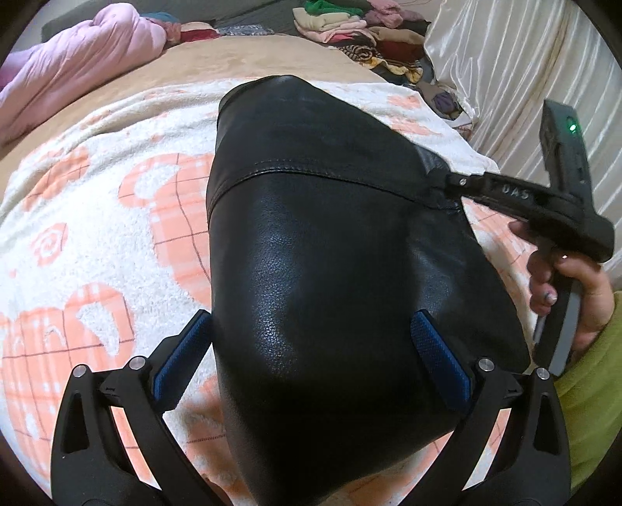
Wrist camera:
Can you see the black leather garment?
Yep.
